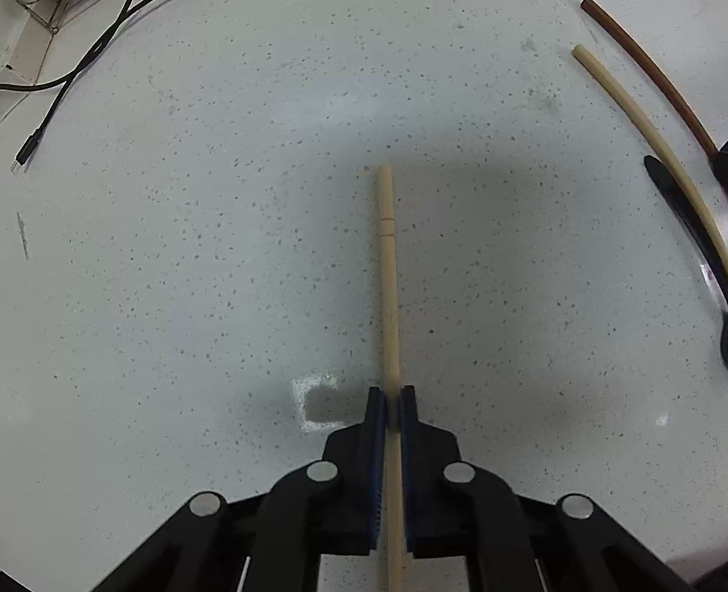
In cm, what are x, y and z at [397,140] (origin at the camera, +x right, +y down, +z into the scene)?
(1.2, -6.0, 13.6)

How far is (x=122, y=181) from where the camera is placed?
0.147 meters

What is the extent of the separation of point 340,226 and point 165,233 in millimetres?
77

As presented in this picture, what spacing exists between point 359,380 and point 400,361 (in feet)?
0.055

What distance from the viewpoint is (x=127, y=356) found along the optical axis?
0.470 feet

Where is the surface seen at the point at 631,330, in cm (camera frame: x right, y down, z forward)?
(11.0, 1.3, 12.5)

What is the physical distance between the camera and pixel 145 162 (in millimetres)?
146

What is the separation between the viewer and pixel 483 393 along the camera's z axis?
0.130m

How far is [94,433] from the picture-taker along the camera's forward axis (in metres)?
0.144

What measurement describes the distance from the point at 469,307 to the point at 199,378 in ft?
0.361

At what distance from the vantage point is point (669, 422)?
12.1cm

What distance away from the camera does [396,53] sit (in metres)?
0.138

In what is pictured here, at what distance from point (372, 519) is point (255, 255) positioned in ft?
0.342

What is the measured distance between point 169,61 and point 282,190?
10.9cm

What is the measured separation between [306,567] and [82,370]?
163 mm

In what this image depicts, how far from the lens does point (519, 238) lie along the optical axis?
0.430 feet

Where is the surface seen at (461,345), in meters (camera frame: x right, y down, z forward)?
(0.035, 0.018, 0.132)

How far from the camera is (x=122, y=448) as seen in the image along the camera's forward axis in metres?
0.143
